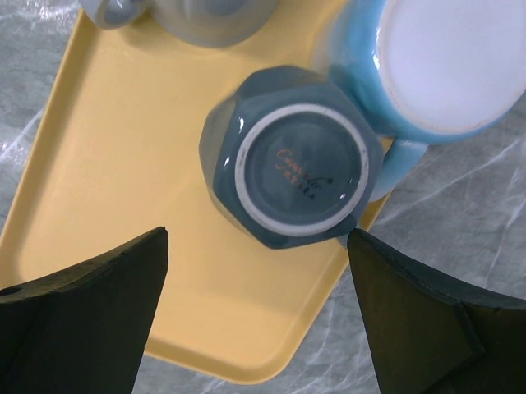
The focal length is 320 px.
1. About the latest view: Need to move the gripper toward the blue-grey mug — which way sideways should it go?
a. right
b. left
a
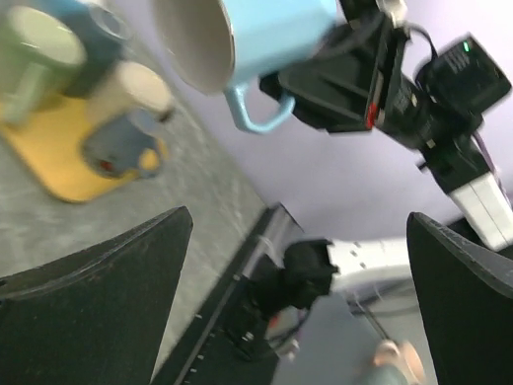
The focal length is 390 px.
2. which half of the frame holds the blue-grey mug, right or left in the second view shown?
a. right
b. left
b
